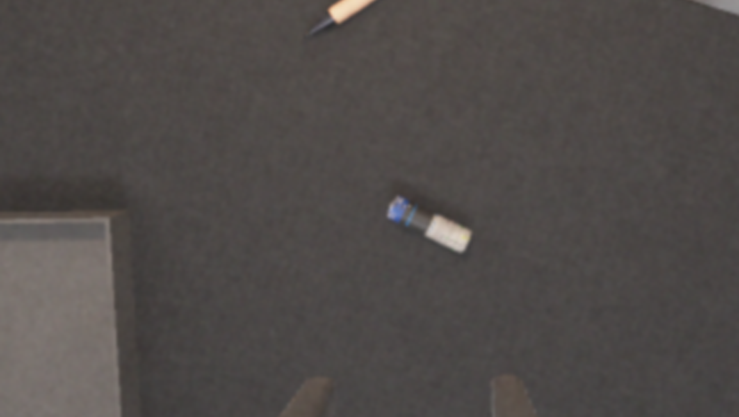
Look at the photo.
- the battery seen at <429, 224> depth value: 0.393m
- estimated depth of pixel <322, 105>: 0.402m
- the battery seen at <429, 224> → pixel <179, 326> length: 0.170m
- true distance pixel <350, 390> to pixel <65, 94>: 0.249m
- distance camera to pixel <350, 390>: 0.431m
